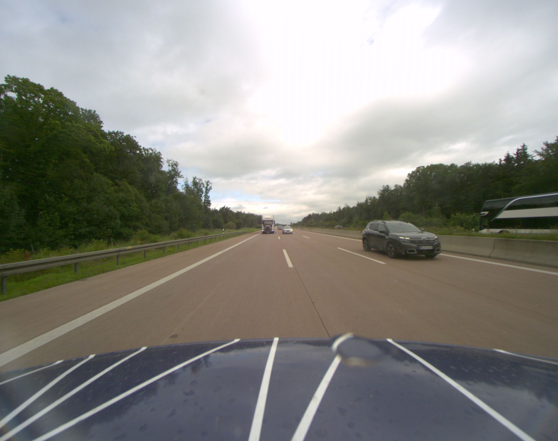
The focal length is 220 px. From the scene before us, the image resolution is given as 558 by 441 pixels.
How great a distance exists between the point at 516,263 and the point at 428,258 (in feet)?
8.69

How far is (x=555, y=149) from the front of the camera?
4970 cm

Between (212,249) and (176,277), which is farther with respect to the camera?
(212,249)

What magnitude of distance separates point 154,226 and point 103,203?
15920mm

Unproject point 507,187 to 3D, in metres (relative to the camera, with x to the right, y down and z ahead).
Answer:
(68.39, -9.79, 67.41)

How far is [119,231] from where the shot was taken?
38.7m

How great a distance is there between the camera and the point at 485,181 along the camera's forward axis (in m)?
73.1

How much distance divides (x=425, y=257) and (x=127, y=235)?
151 feet

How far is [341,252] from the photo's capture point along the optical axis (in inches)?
499

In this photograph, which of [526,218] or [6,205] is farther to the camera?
[6,205]

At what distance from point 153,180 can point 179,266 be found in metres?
62.8

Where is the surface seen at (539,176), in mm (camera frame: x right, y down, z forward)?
(67686, -11427, 58555)

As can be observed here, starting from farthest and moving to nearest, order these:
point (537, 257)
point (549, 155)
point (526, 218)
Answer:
point (549, 155) > point (526, 218) > point (537, 257)

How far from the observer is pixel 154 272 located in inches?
331

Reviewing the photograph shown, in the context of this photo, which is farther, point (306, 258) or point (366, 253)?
point (366, 253)

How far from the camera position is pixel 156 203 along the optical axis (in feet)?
189

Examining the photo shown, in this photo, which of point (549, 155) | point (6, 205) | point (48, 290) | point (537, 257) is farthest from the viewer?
point (549, 155)

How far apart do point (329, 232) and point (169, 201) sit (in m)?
43.8

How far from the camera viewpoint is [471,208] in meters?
78.3

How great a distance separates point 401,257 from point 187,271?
9.44m

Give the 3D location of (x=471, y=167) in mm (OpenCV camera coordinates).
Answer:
(65539, -17944, 76700)

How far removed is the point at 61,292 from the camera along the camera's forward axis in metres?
6.00

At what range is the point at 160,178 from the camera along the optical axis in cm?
6427
